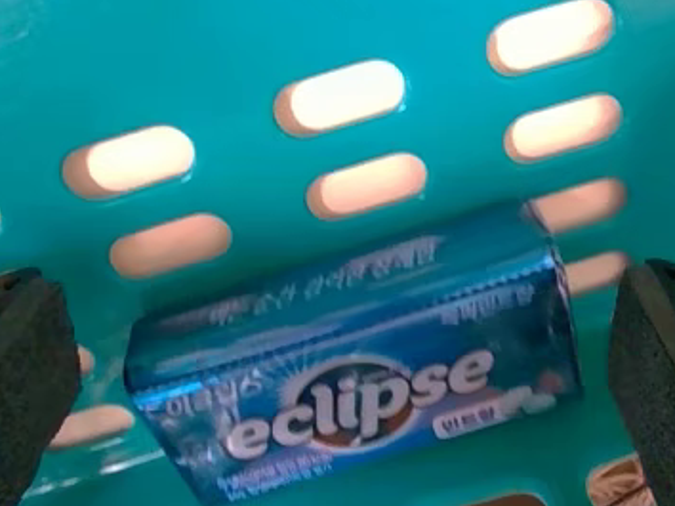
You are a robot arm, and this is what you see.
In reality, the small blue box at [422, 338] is 3.8 centimetres wide.
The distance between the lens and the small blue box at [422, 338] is 12.8 centimetres.
